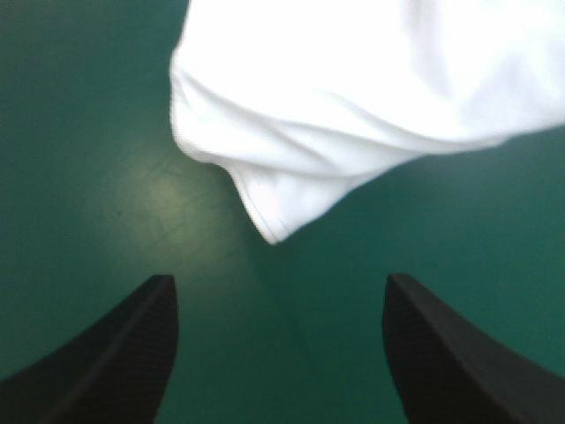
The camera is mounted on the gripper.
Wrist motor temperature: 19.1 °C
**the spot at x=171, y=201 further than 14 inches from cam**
no

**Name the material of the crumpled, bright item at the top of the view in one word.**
Fabric

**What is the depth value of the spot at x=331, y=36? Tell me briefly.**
Roughly 6.0 inches from the viewpoint.

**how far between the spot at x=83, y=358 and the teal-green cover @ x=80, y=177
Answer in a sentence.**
It's about 5.0 inches.

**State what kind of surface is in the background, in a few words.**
A plain dark green surface

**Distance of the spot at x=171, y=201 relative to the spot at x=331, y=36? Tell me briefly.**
3.7 inches

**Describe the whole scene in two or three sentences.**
A piece of white fabric lies crumpled at the top of the view, with a corner pointing down over a dark green surface. Two dark, blurry gripper fingers reach in from the bottom left and bottom right corners.

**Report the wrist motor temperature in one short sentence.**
The wrist motor temperature is 19.1 °C.

